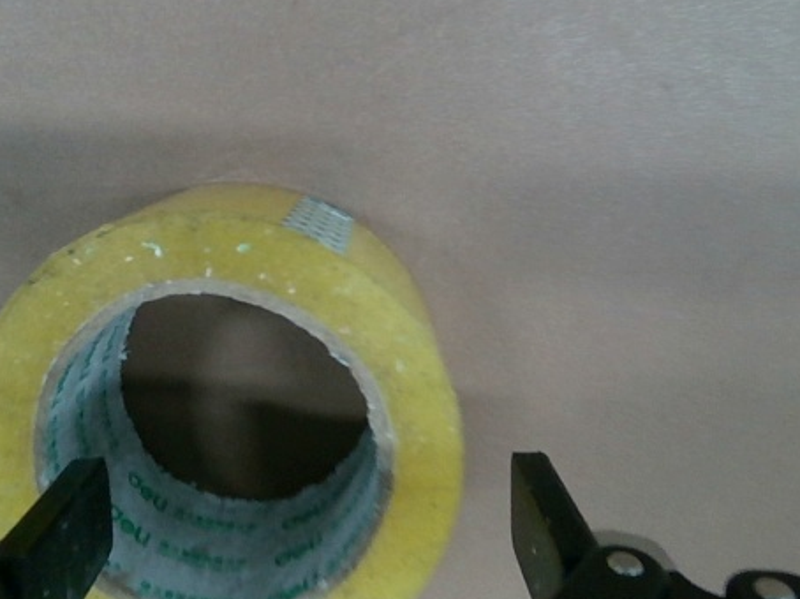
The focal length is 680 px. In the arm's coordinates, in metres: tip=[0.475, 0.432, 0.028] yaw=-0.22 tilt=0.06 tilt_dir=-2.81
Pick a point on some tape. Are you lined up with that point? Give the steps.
Tape: at (326, 561)
Where the gripper would land: (320, 425)
Error right in the image ≈ 0.004 m
Error up in the image ≈ -0.021 m
Image right, in the arm's axes = (cos(yaw), sin(yaw)) = (cos(-0.22), sin(-0.22)) = (0.976, -0.218)
Image up, in the arm's axes = (-sin(yaw), cos(yaw)) = (0.218, 0.976)
Move = error right × image right + error up × image up = 0.004 × (0.976, -0.218) + (-0.021) × (0.218, 0.976) = (-0.001, -0.021) m
Goal = tip + move = (0.475, 0.432) + (-0.001, -0.021) = (0.474, 0.411) m
Distance to move = √((-0.001)² + (-0.021)²) = 0.021 m
Lined up (within 0.02 m)? 0.021 ≥ 0.02, so no
